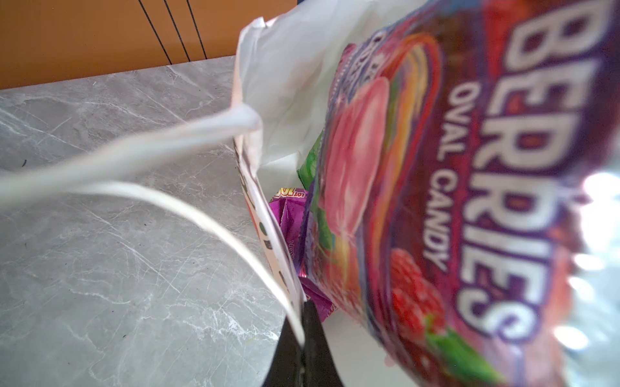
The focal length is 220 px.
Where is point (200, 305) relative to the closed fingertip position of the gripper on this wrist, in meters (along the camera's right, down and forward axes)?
(-0.148, 0.107, 0.221)

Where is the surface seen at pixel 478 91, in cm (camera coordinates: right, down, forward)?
(4.0, -2.1, 5.0)

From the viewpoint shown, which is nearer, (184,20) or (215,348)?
(215,348)

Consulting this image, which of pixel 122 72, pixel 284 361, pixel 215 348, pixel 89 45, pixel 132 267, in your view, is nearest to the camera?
pixel 284 361

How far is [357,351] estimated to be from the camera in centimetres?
31.4

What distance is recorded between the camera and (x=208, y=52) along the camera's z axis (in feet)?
1.53

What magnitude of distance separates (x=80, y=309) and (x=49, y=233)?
12.1 centimetres

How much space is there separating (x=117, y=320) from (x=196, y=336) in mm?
111

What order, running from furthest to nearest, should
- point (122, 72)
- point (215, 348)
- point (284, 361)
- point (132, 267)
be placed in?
point (122, 72) → point (132, 267) → point (215, 348) → point (284, 361)

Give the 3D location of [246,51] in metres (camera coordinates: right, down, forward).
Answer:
(-0.027, -0.063, 0.105)

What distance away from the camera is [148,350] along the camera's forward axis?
292 mm

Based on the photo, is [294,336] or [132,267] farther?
[132,267]

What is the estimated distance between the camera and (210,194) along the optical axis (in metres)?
0.37

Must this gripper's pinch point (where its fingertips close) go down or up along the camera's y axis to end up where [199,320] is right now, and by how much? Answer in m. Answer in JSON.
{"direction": "down", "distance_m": 0.123}

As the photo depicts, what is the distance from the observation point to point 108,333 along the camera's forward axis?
0.29m

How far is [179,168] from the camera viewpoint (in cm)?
37.6

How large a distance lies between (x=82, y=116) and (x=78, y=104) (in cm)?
2.7

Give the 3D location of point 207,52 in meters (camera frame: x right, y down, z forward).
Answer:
(-0.207, -0.276, 0.467)

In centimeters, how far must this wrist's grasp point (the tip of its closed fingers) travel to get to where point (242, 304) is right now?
26.6

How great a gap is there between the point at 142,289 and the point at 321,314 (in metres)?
0.29

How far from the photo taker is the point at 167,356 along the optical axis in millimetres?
292

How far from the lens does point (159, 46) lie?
42.7 cm

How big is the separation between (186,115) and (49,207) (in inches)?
9.62

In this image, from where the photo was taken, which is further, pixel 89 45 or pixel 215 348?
pixel 89 45

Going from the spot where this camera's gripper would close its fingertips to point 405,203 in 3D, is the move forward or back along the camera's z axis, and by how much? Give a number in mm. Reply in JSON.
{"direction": "back", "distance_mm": 36}

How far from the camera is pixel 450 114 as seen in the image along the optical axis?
0.178 ft
